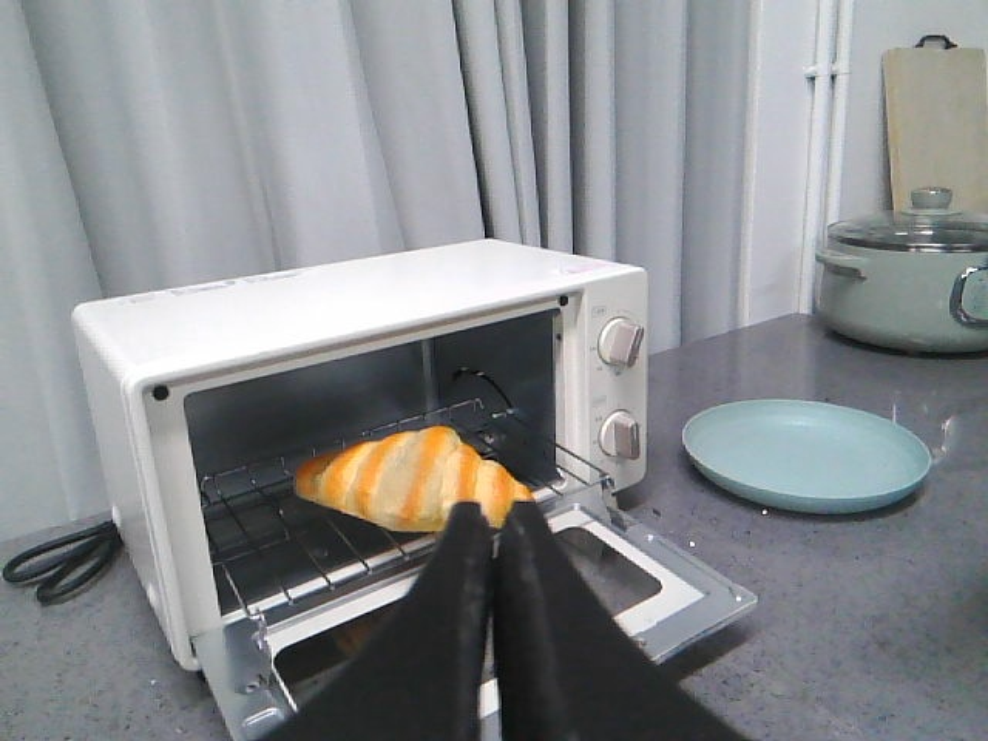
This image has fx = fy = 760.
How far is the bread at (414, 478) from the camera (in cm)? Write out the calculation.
True size ≈ 14.1 cm
Endpoints: (295, 485), (509, 474)
Apparent size = √((509 − 295)² + (485 − 474)²) = 214 px
Distance = focal length × true size / apparent size = 760 × 14.1 / 214 = 50.1 cm
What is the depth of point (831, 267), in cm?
99.2
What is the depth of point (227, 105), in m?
0.677
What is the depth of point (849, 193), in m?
1.154
